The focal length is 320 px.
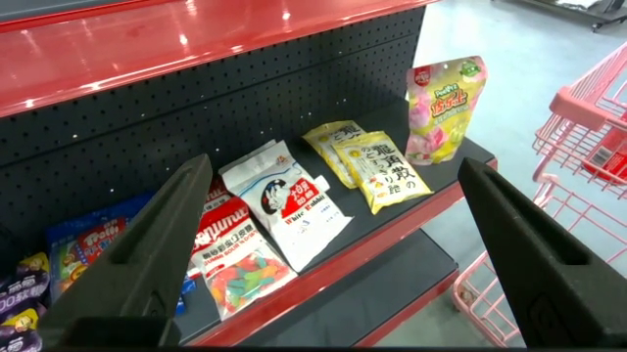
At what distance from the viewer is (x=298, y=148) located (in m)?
0.715

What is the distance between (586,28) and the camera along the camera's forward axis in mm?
2572

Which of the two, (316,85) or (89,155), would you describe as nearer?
(89,155)

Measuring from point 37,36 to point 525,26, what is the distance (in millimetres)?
3271

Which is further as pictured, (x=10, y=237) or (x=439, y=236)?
(x=439, y=236)

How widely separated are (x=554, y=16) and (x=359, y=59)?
3076mm

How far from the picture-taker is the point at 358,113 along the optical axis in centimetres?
78.9

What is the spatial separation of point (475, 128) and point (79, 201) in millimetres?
1761

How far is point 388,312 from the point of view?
86.8 cm

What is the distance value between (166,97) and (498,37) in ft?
8.925

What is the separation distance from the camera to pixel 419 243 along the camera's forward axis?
38.61 inches

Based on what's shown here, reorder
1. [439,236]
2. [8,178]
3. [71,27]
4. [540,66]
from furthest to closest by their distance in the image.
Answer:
[540,66], [439,236], [8,178], [71,27]

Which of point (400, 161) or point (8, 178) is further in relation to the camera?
point (400, 161)

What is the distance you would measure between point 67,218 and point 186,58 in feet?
1.723

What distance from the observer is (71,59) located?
16.5cm

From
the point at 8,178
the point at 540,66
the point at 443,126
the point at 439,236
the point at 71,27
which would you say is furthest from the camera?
the point at 540,66

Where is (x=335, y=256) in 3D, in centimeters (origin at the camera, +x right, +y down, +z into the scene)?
(3.7, 12.2, 53.9)

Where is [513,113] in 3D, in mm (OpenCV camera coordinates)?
(1148, -409, 1807)

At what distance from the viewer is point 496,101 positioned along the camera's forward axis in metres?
1.876

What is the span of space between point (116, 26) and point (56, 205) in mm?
500

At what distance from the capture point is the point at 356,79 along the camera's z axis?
72.4 cm

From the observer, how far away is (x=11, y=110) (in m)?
0.160

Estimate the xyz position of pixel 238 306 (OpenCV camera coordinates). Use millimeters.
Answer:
(-111, 180, 469)
